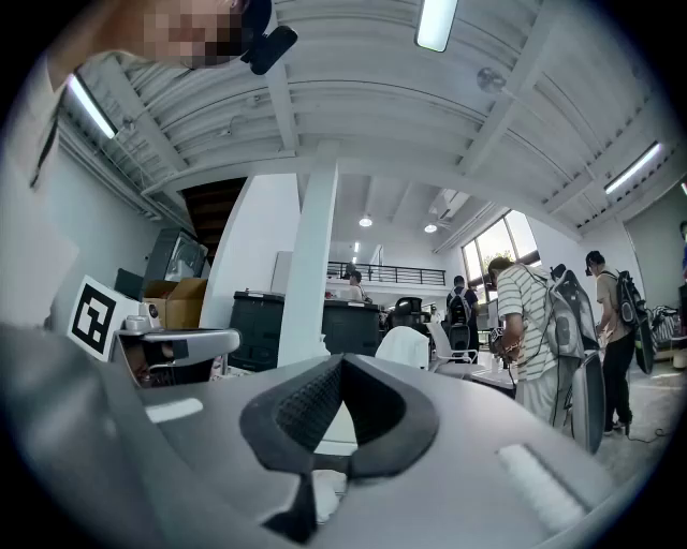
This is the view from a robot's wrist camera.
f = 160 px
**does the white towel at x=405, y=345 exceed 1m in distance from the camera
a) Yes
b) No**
b

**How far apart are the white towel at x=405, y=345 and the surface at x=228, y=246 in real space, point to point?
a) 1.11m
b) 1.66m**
b

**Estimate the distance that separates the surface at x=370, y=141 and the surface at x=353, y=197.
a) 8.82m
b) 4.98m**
b

